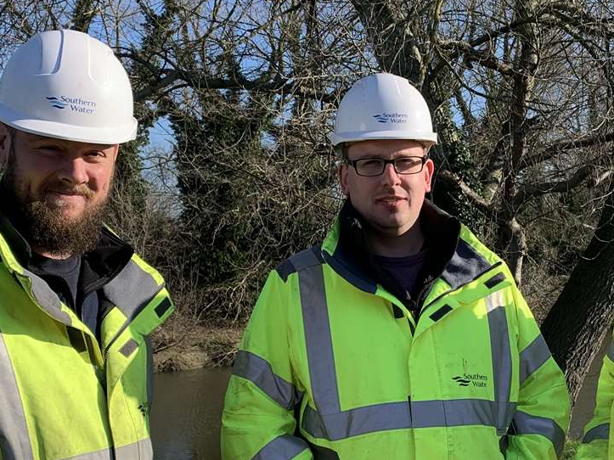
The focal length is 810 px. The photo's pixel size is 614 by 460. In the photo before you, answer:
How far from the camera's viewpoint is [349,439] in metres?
2.42

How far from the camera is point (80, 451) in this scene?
85.1 inches

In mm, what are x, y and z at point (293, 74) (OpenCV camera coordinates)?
(-77, -1057, 5725)

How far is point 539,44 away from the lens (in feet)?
18.8

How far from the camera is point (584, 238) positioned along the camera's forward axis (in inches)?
286

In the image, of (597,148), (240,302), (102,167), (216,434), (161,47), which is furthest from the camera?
(216,434)

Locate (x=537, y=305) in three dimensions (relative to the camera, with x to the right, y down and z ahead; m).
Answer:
(2.62, 0.86, 8.94)

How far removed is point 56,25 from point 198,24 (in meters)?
0.96

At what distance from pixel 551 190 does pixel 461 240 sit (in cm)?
394

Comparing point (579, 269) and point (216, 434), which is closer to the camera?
point (579, 269)

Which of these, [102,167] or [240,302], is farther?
[240,302]

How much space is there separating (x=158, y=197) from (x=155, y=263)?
5.31 ft

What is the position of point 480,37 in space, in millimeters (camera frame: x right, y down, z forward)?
(1287, -1421, 6016)

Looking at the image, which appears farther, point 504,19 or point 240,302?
point 240,302

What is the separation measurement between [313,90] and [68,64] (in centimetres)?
333

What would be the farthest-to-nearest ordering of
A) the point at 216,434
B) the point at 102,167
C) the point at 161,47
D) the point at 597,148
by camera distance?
the point at 216,434, the point at 161,47, the point at 597,148, the point at 102,167

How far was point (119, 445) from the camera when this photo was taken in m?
2.24

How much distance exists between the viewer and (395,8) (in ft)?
18.3

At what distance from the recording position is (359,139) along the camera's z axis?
2674mm

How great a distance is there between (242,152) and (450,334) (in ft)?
13.5

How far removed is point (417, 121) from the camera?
2.69 metres

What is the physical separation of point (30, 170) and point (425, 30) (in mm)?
4005

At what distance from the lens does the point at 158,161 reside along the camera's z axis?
764cm
